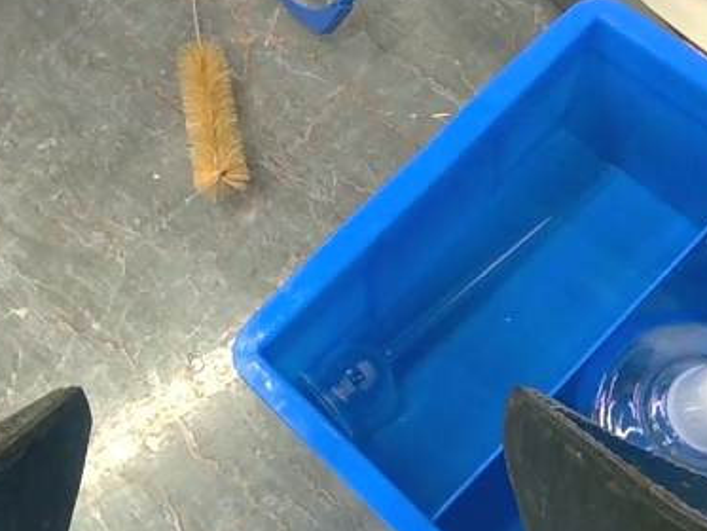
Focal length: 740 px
Q: What's the distance between the spot at (560, 194) and the spot at (247, 294), in centimetres? Digits only.
A: 15
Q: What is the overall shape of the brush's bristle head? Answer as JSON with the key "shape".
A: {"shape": "cylindrical"}
Q: For the white stopper at (706, 410) and the spot at (332, 253), whose distance to the camera is larger?
A: spot at (332, 253)
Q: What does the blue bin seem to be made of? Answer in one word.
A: Plastic
Q: how far away is the volumetric flask at (450, 310) from the camera in this shot
Use centimetres. Digits only.
A: 34
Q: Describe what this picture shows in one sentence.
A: A gripper is over a gray veined surface with a tan bristle brush and a divided blue bin that holds a clear long-necked flask on its side and a clear container with a white top.
